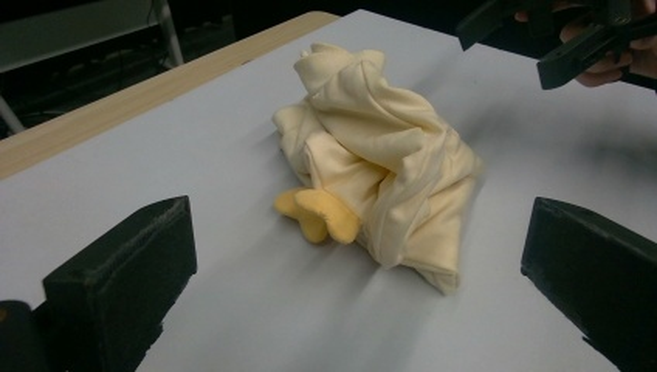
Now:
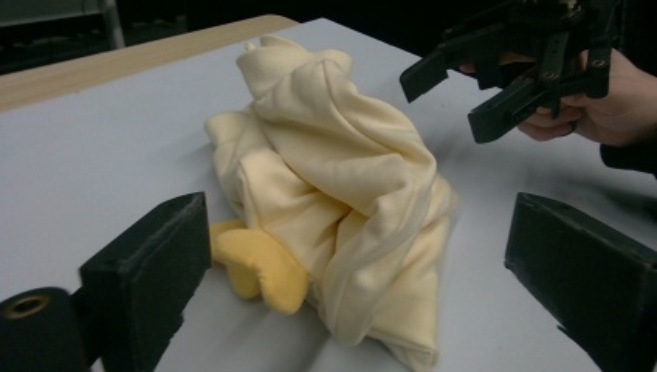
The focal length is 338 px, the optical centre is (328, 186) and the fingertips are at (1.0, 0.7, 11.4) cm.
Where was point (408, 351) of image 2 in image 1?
[436, 274]
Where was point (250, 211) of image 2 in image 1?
[315, 177]
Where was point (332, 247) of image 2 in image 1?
[375, 199]
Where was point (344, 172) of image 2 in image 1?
[381, 144]
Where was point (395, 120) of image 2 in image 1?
[417, 103]
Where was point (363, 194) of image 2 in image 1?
[393, 157]
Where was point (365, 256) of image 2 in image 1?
[396, 198]
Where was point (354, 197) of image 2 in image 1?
[388, 161]
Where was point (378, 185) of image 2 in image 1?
[404, 150]
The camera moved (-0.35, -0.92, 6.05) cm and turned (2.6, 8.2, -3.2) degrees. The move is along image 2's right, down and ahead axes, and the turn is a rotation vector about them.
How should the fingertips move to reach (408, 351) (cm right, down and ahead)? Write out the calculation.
In image 1: (436, 274)
Lens distortion: small
Without the rotation = (436, 274) rotated by (-2.6, -8.2, 3.2) degrees = (380, 292)
Shift in y = 292 - 351 = -59 px
Pixels from centre = 292 - 186 = 106 px
Depth = (focal length * move down - pixels from centre * move ahead) / shift = (338 * (-0.92) - 106 * 6.05) / (-59) = (-310.96 - 641.3) / (-59) = -952.26 / (-59) = 16.1 cm
Right of the camera = (x - centre x) * depth / focal length = (408 - 328) * 16.1 / 338 = 3.8 cm
Down from the camera = (y - centre y) * depth / focal length = (351 - 186) * 16.1 / 338 = 7.9 cm
From the fingertips = (right, down, depth) - fingertips = (3.8, 7.9, 16.1) - (1.0, 0.7, 11.4) = (2.8, 7.2, 4.7) cm
Between the fingers? no
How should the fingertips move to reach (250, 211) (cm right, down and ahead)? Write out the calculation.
In image 1: (315, 177)
Lens distortion: small
Without the rotation = (315, 177) rotated by (-2.6, -8.2, 3.2) degrees = (266, 190)
Shift in y = 190 - 211 = -21 px
Pixels from centre = 190 - 186 = 4 px
Depth = (focal length * move down - pixels from centre * move ahead) / shift = (338 * (-0.92) - 4 * 6.05) / (-21) = (-310.96 - 24.2) / (-21) = -335.16 / (-21) = 16.0 cm
Right of the camera = (x - centre x) * depth / focal length = (250 - 328) * 16.0 / 338 = -3.7 cm
Down from the camera = (y - centre y) * depth / focal length = (211 - 186) * 16.0 / 338 = 1.2 cm
From the fingertips = (right, down, depth) - fingertips = (-3.7, 1.2, 16.0) - (1.0, 0.7, 11.4) = (-4.7, 0.5, 4.6) cm
Between the fingers? no
